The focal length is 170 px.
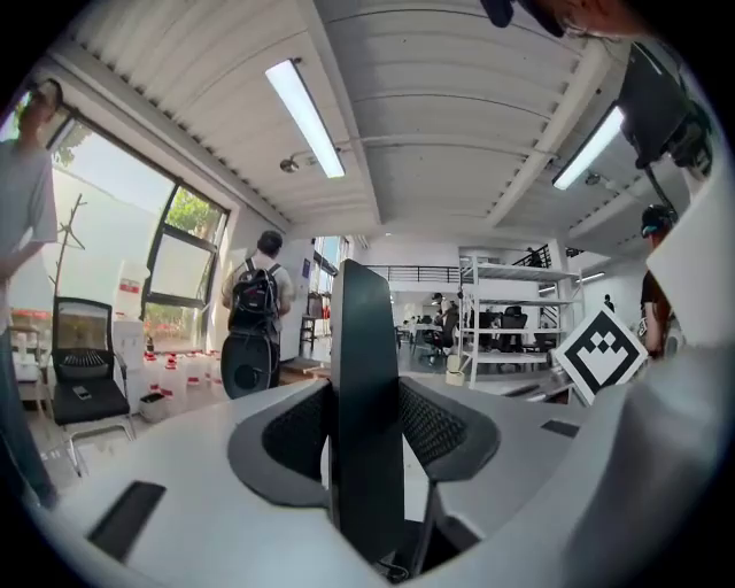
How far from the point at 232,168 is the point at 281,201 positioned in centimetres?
97.8

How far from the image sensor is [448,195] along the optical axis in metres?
2.173

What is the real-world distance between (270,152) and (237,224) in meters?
1.178

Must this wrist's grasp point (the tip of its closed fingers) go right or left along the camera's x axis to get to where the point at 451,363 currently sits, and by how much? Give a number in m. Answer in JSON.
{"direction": "right", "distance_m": 1.337}

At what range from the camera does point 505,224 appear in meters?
2.468

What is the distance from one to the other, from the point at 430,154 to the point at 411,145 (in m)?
0.246

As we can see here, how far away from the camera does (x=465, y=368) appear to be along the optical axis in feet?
7.471

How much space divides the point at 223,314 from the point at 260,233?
154.2 cm

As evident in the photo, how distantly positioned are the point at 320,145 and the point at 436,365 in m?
3.603

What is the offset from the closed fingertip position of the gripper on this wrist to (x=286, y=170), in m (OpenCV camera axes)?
(-0.774, -1.348, 1.340)

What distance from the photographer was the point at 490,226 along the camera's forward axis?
8.109ft

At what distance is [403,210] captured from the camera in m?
2.713

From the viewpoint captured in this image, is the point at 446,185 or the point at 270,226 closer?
the point at 446,185

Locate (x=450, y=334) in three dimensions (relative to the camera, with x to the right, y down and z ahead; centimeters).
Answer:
(182.0, 77.0, 327.7)

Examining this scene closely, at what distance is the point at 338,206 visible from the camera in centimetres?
273.6

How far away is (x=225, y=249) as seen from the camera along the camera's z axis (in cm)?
207.2

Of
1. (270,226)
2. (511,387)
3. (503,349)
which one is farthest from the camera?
(270,226)

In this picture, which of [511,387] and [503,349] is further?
[503,349]

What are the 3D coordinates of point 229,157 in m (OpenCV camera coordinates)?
(-1.704, -1.796, 1.524)

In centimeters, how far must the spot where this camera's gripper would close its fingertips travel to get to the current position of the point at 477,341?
233.6

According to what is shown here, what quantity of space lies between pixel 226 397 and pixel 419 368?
9.359ft

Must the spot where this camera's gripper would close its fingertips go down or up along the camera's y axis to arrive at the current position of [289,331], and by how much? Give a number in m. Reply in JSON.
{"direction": "down", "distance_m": 0.535}

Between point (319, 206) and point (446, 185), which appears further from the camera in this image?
point (319, 206)

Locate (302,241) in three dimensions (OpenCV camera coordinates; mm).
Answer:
(-1447, -1361, 3999)

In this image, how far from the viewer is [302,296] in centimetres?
411.7

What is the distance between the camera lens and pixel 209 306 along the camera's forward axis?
2003 millimetres

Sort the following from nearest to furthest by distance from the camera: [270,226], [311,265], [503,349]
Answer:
[503,349], [270,226], [311,265]
